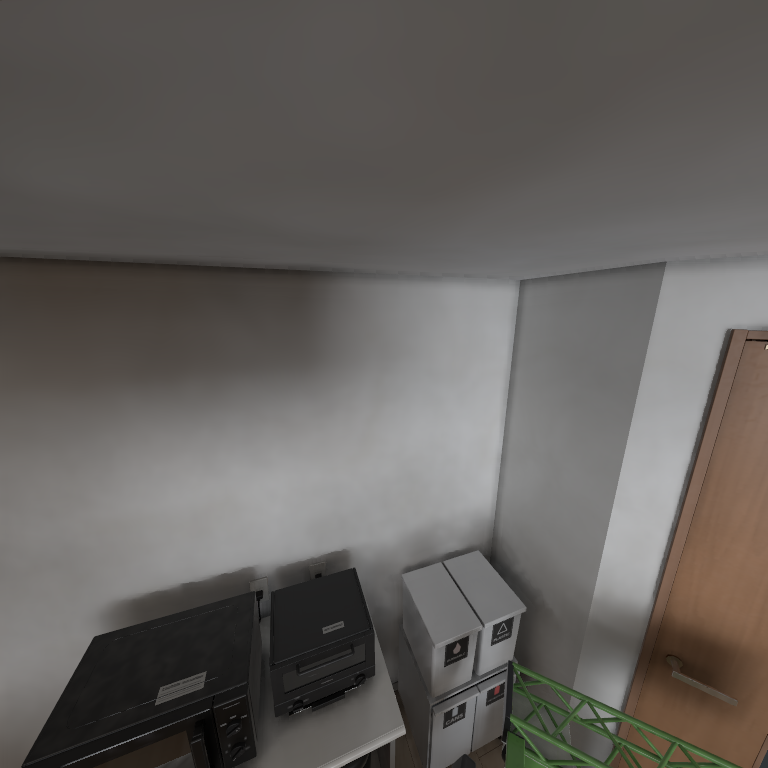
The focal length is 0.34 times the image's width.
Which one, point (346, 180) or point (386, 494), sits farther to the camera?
point (386, 494)

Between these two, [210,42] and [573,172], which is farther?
[573,172]

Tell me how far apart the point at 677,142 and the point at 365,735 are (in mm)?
1465

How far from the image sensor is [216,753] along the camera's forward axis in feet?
2.59

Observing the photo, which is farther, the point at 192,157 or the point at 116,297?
the point at 116,297

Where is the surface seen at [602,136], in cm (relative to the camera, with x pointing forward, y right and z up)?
(23.4, 17.5, 19.8)

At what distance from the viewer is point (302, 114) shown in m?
0.21

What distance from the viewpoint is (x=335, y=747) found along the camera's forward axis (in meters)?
0.87

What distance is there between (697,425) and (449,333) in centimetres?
82.0

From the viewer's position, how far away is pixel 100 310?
2.773ft

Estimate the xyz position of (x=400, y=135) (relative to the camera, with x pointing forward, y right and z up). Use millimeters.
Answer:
(233, 13, 198)

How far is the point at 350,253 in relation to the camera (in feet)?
2.33

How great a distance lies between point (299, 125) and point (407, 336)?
3.209ft

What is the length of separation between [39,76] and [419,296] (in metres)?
1.06

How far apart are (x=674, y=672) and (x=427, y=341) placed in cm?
138.7

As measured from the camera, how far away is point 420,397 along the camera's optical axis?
4.172 ft

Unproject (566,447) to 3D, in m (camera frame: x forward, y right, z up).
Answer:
(1.155, 0.722, -0.251)

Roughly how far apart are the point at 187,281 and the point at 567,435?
1445 millimetres

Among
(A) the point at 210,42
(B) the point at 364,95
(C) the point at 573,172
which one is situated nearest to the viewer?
(A) the point at 210,42

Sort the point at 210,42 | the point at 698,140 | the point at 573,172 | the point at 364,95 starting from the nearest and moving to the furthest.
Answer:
the point at 210,42
the point at 364,95
the point at 698,140
the point at 573,172

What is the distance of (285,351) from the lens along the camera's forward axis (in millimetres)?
1041

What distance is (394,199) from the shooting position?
0.37m

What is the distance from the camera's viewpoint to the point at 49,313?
0.81 m
